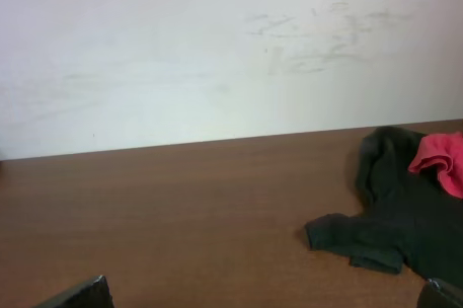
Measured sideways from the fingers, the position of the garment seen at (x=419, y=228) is 16.5 centimetres right.
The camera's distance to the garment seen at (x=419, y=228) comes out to 35.1 centimetres.
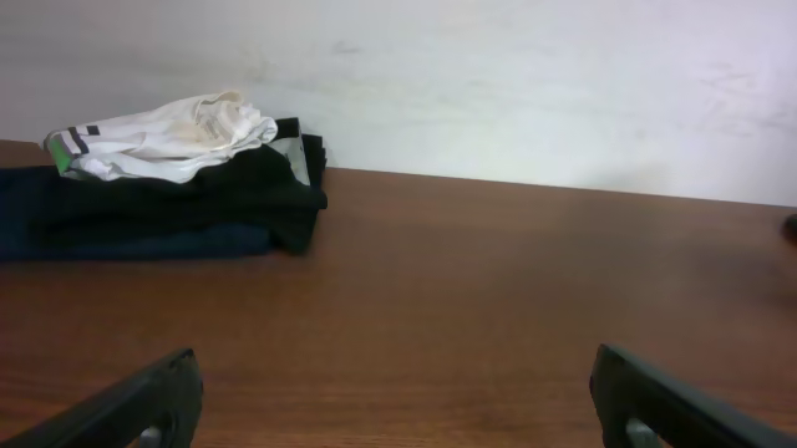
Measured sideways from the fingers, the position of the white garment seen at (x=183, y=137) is 22.9 centimetres left.
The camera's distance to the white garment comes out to 42.4 centimetres.
